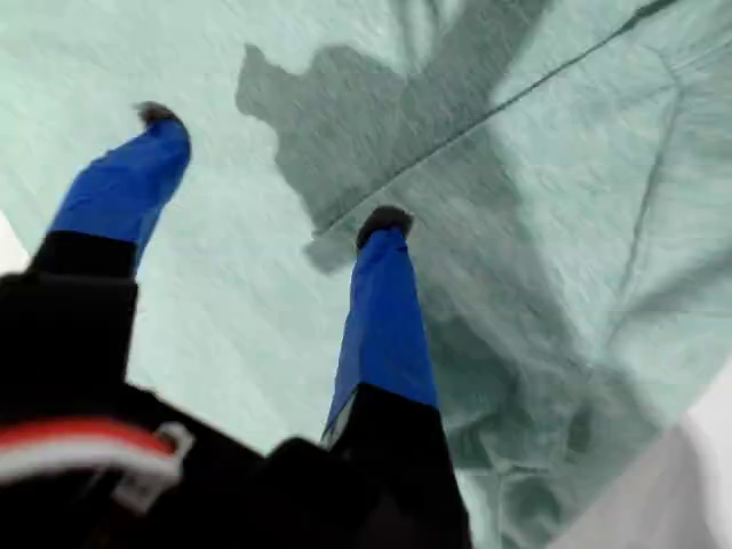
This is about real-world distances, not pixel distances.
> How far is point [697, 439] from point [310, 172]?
0.172m
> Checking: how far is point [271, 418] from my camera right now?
0.322m
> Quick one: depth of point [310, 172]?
0.234m
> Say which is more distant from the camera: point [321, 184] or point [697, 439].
point [321, 184]
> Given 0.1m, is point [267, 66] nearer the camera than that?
no
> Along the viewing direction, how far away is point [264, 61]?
0.221m
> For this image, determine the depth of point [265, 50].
0.219m
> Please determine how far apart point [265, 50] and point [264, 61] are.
0.004m
